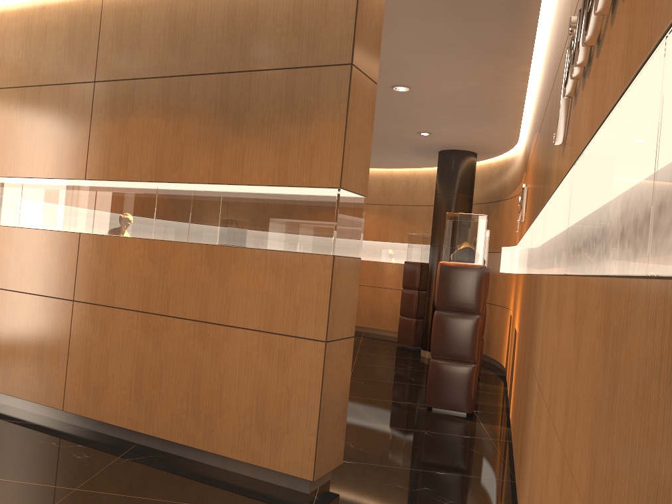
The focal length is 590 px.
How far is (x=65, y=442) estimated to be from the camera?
160 inches

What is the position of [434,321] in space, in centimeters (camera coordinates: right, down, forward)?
(98, 70, 593)

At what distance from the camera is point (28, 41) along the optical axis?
4.82 m

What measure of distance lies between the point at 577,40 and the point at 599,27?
29 cm

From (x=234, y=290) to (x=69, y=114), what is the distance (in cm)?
207

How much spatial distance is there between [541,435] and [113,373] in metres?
3.04

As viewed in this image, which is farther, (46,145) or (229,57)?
(46,145)

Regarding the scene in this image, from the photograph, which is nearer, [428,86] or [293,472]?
[293,472]

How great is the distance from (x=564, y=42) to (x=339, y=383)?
2.33 meters

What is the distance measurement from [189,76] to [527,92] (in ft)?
12.2

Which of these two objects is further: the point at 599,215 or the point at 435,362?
the point at 435,362

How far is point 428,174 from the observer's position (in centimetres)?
1132

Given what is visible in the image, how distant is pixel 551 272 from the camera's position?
267cm

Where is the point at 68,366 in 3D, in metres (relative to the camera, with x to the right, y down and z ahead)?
(-2.01, 0.86, 4.43)

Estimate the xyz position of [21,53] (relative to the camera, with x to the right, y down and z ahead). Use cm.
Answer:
(-259, -163, 485)

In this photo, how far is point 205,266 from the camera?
3.92 meters

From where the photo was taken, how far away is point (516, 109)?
6711 mm

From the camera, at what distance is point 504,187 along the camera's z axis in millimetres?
9361

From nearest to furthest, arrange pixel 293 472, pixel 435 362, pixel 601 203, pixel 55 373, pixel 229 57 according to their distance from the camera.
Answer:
pixel 601 203, pixel 293 472, pixel 229 57, pixel 55 373, pixel 435 362

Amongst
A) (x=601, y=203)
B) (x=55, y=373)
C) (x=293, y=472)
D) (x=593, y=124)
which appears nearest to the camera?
(x=601, y=203)

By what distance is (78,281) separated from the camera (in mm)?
4428

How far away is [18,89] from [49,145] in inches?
25.3

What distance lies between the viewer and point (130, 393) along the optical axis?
163 inches
